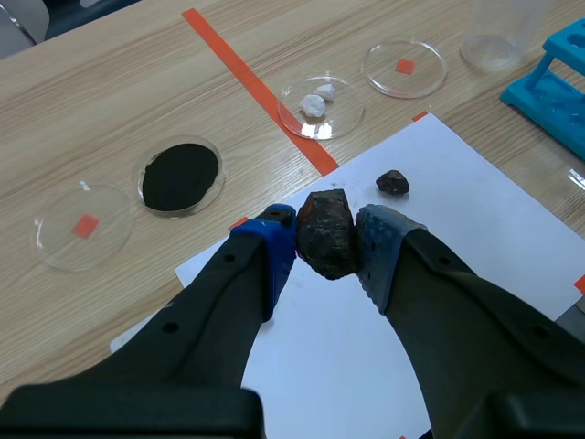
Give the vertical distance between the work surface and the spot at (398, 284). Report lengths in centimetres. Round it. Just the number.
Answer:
17
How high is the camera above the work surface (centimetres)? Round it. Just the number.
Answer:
29
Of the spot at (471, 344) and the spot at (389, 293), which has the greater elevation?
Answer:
spot at (471, 344)
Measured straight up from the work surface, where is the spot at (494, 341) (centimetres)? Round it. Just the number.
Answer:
20
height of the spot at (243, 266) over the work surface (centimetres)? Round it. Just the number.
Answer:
19
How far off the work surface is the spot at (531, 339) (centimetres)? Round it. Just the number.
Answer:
21
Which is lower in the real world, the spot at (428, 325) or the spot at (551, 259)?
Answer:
spot at (551, 259)
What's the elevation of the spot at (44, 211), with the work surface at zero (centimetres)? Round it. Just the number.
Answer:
0
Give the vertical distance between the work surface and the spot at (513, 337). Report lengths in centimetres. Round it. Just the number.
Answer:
21
